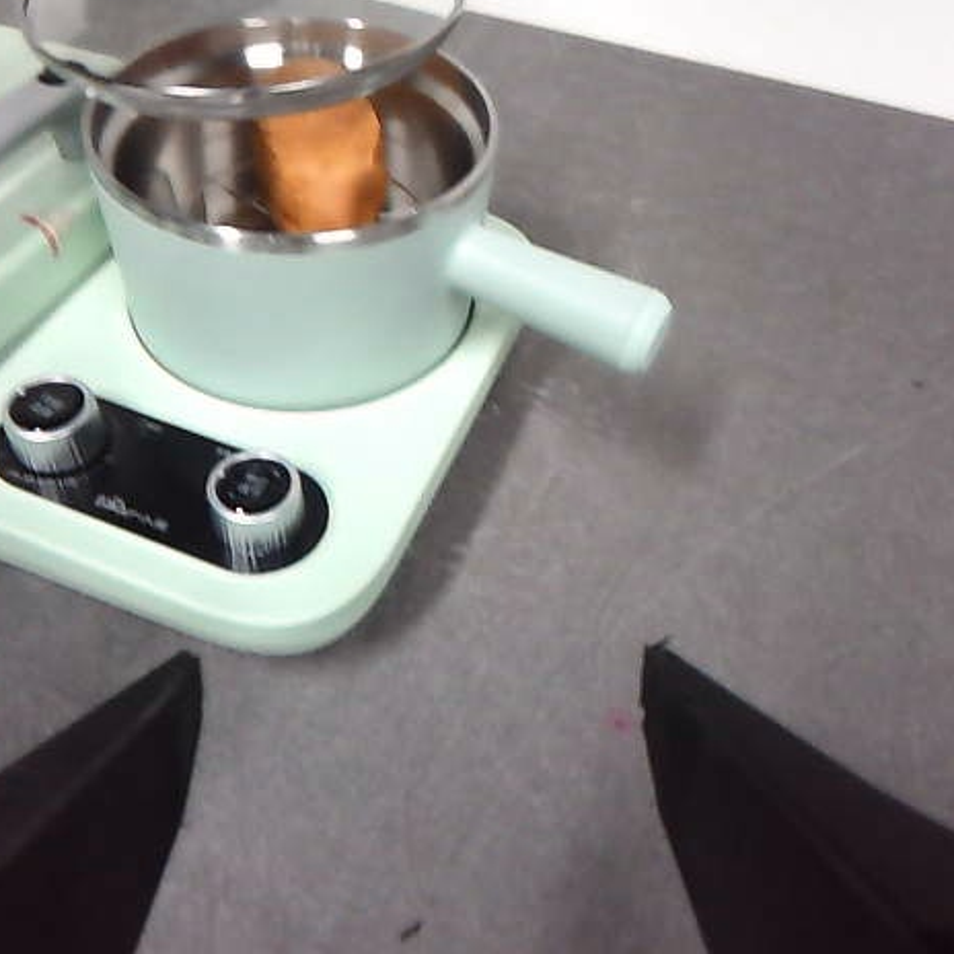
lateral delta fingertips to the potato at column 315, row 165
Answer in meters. Around 0.039m left.
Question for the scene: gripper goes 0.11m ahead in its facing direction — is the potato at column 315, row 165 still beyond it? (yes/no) Yes
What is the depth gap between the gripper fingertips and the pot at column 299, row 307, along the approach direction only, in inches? About 8.8in.
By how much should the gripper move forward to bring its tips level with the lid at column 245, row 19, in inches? That'd be 13.1in.
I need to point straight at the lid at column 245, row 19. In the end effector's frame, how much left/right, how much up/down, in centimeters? Move 7.3cm left and 10.3cm up.
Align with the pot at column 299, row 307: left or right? Hmm, left.
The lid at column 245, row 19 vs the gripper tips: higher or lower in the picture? In the picture, the lid at column 245, row 19 appears higher than the gripper tips.
